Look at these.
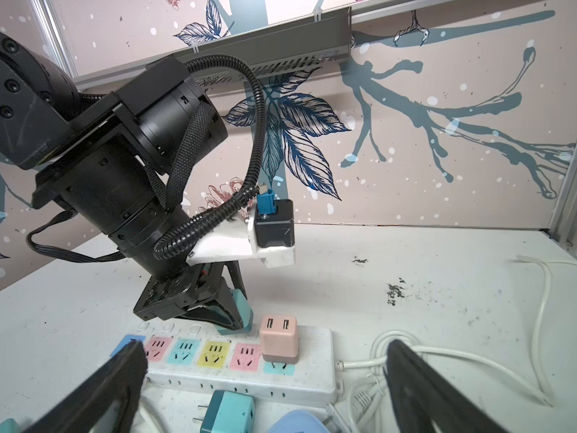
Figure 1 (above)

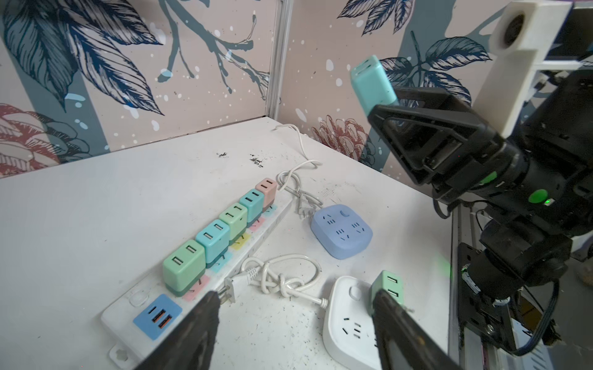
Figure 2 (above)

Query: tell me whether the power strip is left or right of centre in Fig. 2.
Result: Left.
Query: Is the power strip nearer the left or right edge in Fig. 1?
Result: Left.
